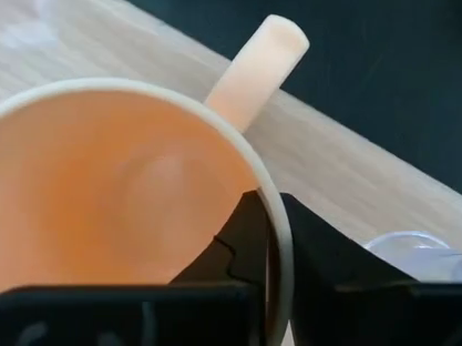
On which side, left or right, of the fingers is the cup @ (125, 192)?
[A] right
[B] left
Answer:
[B] left
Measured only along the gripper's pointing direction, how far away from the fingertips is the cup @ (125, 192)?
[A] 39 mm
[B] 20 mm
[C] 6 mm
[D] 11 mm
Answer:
[A] 39 mm
